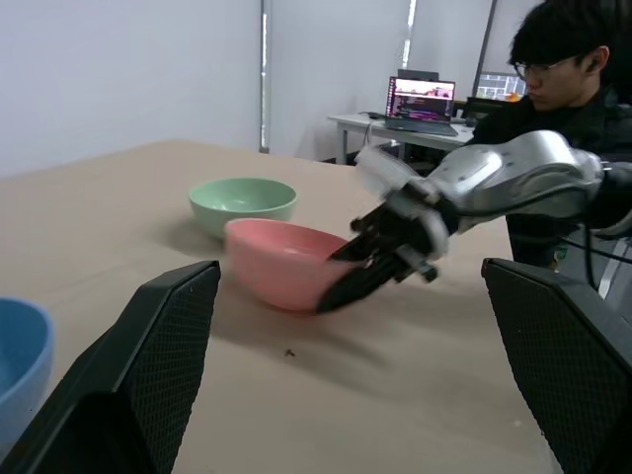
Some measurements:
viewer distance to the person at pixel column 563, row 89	87.4 centimetres
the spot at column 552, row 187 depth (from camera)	30.7 centimetres
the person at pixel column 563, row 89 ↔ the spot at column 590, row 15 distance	14.9 centimetres
